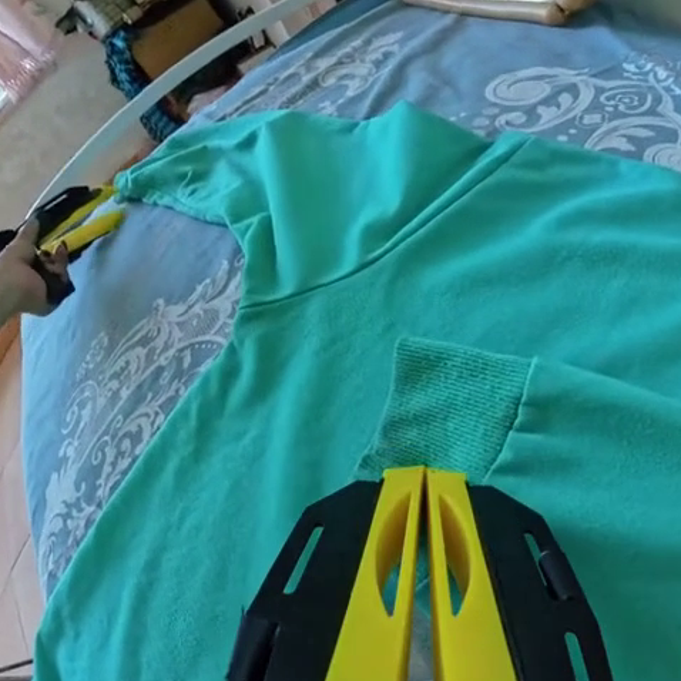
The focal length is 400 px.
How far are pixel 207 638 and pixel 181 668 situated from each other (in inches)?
1.90

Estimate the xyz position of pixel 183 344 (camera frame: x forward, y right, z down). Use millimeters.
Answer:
(467, -184, -4)

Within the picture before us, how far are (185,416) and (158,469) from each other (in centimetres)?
6.1

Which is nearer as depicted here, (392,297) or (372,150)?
(392,297)

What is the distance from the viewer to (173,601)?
1.000ft

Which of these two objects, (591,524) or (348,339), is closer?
(591,524)

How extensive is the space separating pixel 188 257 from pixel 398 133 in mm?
313

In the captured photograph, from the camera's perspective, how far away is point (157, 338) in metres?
0.501

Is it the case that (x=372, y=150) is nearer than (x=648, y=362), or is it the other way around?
(x=648, y=362)

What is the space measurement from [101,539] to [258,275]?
1.096 feet

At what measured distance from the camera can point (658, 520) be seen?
0.541 feet

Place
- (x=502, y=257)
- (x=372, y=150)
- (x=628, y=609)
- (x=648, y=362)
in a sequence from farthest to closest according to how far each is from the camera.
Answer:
1. (x=372, y=150)
2. (x=502, y=257)
3. (x=648, y=362)
4. (x=628, y=609)

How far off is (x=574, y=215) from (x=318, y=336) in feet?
0.815

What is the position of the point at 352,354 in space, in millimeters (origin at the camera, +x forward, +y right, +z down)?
(338, 10, 11)

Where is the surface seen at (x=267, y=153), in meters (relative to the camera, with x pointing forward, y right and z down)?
(0.560, -0.108, -0.267)

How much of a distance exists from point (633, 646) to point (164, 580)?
1.300ft

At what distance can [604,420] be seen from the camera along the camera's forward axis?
20.8 centimetres

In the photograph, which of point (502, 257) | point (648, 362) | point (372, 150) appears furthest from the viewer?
point (372, 150)

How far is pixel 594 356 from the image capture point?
9.68 inches

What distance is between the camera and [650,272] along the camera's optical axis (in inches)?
10.23

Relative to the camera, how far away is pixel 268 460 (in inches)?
12.82

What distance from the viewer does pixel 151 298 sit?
558 millimetres

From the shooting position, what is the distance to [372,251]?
38.9 centimetres
